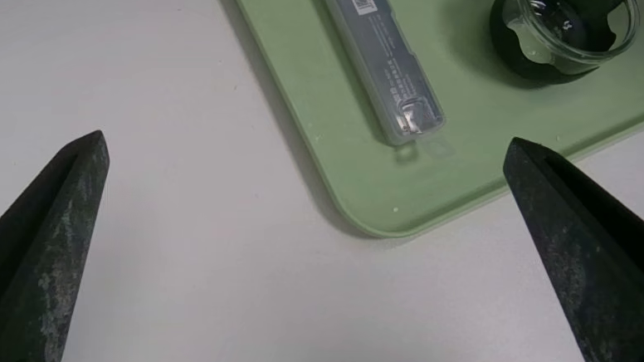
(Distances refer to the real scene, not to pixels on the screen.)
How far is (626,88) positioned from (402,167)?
0.18 meters

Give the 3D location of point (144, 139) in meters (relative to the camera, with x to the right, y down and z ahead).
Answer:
(-0.099, -0.023, 0.289)

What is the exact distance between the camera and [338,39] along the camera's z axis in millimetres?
336

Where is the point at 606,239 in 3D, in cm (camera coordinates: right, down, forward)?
(4.7, 1.0, 9.6)

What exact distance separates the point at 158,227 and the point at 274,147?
0.08 metres

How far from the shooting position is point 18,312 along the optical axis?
0.07 metres

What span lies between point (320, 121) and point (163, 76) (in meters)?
0.10

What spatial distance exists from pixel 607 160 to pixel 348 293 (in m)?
0.20

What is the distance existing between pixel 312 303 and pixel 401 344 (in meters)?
0.05

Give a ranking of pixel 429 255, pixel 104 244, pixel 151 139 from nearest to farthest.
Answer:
pixel 104 244 → pixel 151 139 → pixel 429 255

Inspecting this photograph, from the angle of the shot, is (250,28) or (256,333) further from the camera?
(250,28)

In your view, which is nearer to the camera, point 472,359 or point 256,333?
point 256,333

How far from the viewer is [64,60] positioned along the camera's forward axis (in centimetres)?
29.0

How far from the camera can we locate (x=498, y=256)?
32.4 centimetres

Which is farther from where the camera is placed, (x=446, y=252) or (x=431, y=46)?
(x=431, y=46)

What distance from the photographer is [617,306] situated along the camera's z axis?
3.59 inches

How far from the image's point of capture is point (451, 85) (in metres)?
0.35

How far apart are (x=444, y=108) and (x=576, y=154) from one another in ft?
0.28

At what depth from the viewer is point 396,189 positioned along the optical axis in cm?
31.7

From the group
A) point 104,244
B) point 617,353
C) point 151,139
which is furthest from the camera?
point 151,139

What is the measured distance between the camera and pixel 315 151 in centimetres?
30.4

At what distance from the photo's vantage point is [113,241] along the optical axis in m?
0.27

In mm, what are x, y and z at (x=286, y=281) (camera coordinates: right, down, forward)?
(-20, 53, 288)
